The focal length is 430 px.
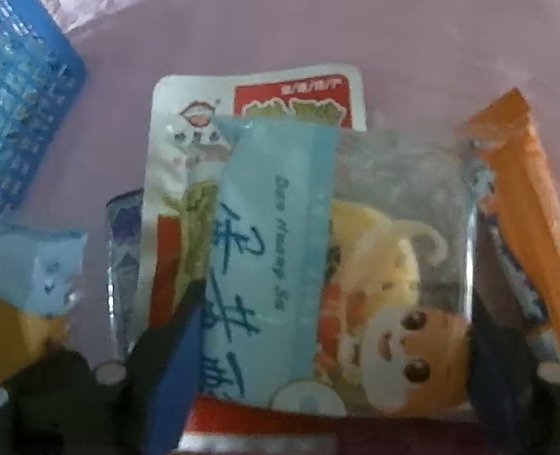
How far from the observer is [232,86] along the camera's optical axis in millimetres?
170

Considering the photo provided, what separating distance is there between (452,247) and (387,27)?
117mm

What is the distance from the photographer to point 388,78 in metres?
0.161

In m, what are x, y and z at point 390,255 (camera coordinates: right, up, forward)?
(0.026, -0.007, 0.100)

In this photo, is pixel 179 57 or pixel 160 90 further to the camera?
pixel 179 57

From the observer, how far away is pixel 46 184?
0.679 feet

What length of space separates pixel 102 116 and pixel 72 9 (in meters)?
0.129

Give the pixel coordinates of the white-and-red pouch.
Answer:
(259,107)

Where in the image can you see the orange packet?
(533, 220)

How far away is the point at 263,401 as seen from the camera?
10.0 cm

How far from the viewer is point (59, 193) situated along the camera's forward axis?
0.201 m

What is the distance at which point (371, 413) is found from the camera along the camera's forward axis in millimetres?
94

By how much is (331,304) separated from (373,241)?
1.8 cm

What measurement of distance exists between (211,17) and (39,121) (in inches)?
4.29

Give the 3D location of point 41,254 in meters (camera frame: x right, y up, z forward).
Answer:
(-0.060, -0.008, 0.096)

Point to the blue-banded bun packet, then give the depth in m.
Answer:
(343, 262), 0.102 m

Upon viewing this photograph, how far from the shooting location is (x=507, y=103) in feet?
0.388

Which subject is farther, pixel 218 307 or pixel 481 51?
pixel 481 51

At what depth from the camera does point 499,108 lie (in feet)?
0.392

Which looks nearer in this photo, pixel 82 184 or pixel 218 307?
pixel 218 307
